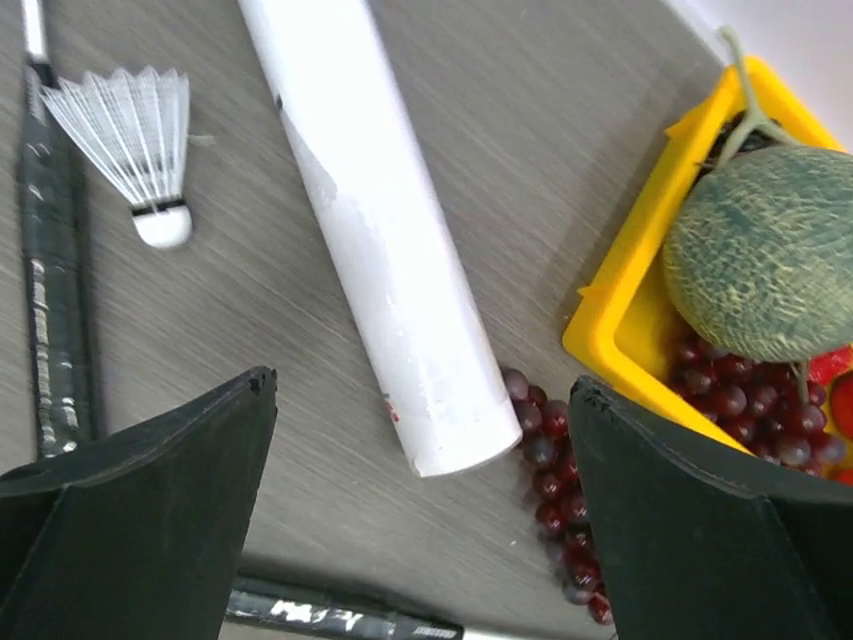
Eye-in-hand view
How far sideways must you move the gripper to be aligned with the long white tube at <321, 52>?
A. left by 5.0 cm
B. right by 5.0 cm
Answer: A
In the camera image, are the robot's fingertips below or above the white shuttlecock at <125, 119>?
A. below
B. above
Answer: A
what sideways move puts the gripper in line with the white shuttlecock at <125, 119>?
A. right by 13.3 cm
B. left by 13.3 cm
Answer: B
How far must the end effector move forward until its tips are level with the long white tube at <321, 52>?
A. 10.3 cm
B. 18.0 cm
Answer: B
